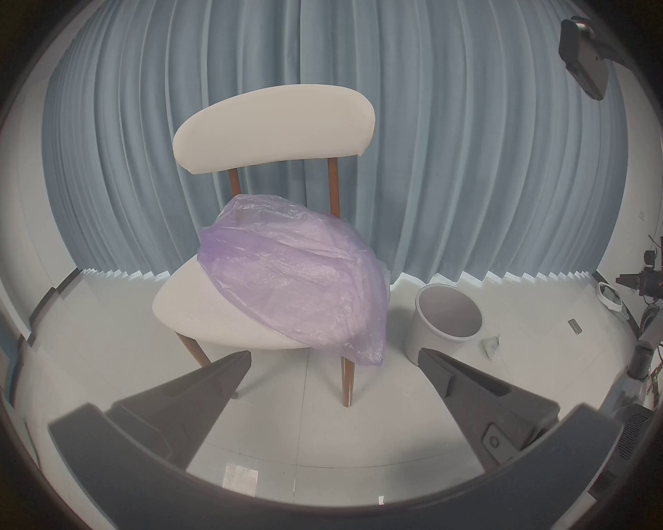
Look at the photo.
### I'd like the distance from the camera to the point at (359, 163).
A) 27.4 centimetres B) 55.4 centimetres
B

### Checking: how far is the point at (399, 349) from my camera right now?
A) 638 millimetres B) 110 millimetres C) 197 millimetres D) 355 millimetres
A

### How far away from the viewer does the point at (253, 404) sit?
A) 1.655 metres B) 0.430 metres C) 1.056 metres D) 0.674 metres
B

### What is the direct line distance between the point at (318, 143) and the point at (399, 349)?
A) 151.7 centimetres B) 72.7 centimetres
B

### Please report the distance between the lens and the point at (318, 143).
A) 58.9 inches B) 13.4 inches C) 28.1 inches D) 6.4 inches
B

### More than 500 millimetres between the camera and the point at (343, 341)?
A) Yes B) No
B

